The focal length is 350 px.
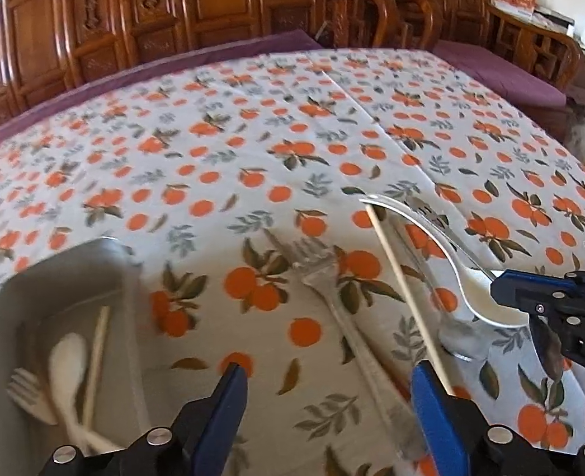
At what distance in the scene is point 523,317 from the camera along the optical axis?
18.9 cm

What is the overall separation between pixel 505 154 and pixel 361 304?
11.73 inches

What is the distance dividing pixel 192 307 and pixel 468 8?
1.643m

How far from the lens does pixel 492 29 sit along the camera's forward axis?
1.157 meters

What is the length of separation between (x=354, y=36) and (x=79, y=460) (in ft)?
3.332

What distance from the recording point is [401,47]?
0.840m

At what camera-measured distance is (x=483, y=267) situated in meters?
0.237

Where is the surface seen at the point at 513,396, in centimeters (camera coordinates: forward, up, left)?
(16.9, -9.8, -14.0)

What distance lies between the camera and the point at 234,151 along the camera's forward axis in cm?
35.9

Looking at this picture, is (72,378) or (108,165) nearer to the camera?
(72,378)

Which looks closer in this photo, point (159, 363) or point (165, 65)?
point (159, 363)

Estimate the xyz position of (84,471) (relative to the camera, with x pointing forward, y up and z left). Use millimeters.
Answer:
(60, -55, 55)

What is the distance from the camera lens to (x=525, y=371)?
0.590 ft

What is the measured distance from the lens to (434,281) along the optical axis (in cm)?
23.5

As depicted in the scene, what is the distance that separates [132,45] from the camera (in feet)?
3.256

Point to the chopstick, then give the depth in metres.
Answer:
[407, 294], 0.224 metres

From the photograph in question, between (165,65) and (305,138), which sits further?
(165,65)

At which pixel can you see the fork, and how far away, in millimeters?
[348,327], 213 millimeters

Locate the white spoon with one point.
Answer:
(487, 301)

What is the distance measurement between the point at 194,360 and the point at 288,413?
68 millimetres

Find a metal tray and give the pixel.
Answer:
[7,304]
